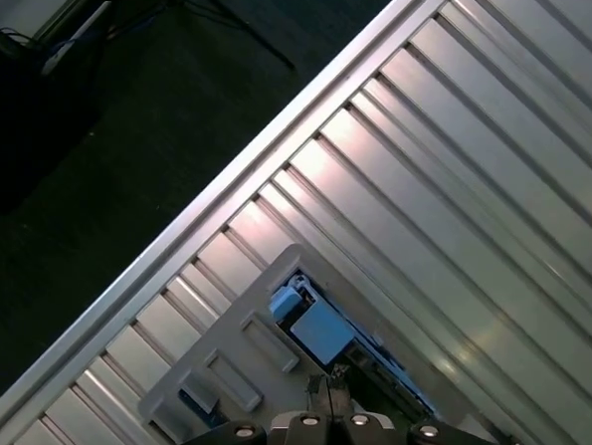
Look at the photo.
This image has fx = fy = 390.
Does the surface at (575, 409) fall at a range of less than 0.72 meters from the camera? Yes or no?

Yes

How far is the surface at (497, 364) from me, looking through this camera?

0.348 meters

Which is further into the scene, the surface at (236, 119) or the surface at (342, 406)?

The surface at (236, 119)

